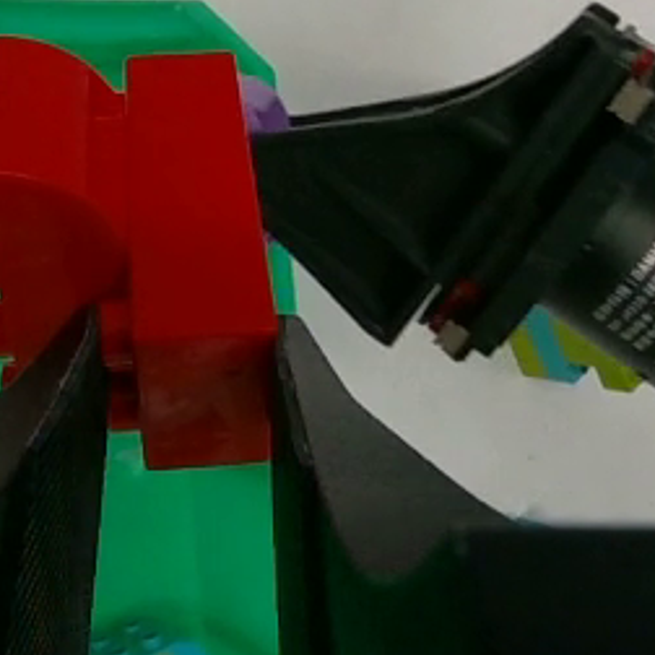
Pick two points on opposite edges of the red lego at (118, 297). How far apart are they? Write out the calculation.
Actual size ≈ 5.4 cm
Edges: (84, 64), (138, 427)
Apparent size = √((138 - 84)² + (427 - 64)²) = 367 px
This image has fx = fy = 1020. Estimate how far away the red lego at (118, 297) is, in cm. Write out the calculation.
Depth = focal length × actual size / apparent size = 1020 × 5.4 / 367 = 15.0 cm
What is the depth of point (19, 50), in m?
0.150
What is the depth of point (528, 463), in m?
0.630
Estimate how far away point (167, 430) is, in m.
0.145
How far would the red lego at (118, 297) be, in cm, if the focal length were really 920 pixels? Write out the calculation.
Depth = focal length × actual size / apparent size = 920 × 5.4 / 367 = 13.5 cm
